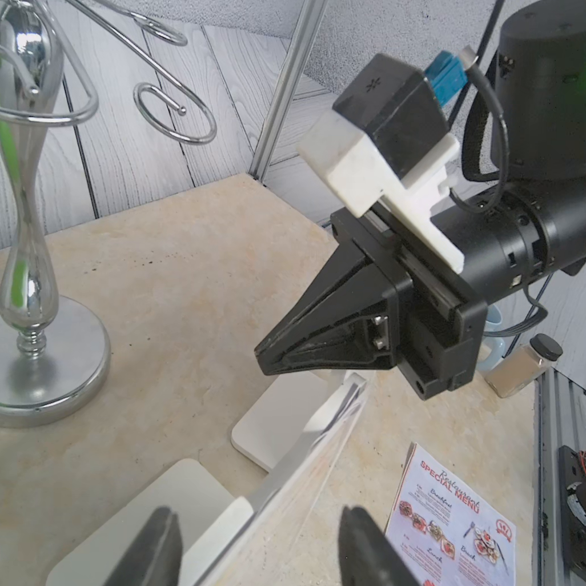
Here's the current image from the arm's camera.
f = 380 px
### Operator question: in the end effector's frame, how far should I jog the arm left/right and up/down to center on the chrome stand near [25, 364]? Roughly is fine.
Left: 21cm / down: 12cm.

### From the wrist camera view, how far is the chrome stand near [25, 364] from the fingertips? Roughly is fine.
34cm.

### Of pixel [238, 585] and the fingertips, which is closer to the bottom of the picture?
Pixel [238, 585].

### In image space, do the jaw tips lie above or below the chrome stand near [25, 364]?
Below.

